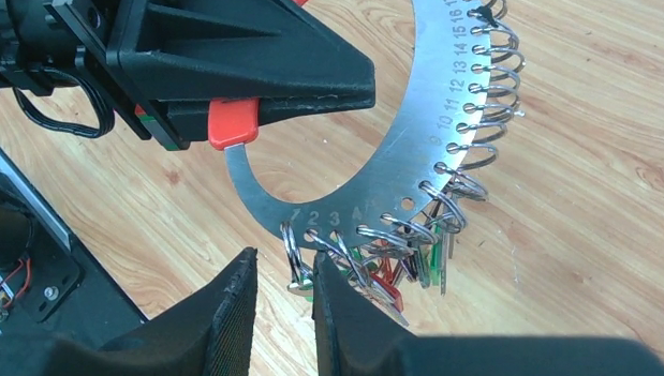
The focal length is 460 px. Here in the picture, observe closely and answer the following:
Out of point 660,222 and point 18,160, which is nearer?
point 660,222

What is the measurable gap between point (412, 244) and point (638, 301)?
284 mm

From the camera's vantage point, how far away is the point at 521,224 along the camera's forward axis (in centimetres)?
37.6

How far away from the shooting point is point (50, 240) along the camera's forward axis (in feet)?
1.527

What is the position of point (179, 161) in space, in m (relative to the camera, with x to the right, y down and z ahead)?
(-0.159, -0.028, 0.473)

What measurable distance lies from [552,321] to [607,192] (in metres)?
0.110

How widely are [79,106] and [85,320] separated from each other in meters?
0.255

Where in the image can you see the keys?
(411,268)

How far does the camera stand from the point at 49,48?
172 mm

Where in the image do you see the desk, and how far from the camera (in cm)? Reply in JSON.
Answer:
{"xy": [624, 160], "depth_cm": 37.5}

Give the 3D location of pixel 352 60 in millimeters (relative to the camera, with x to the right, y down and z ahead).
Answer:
(7, -43, 157)

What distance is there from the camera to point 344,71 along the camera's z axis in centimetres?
15.5

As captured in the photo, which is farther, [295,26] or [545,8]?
[545,8]

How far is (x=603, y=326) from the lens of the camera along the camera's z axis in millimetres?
340

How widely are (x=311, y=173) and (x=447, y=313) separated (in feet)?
0.563

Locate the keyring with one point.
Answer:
[436,85]

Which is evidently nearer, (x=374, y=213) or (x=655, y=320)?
(x=374, y=213)

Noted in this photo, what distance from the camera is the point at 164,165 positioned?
47.5 cm

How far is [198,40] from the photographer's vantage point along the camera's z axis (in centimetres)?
16.4

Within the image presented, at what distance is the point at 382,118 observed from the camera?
1.429 feet
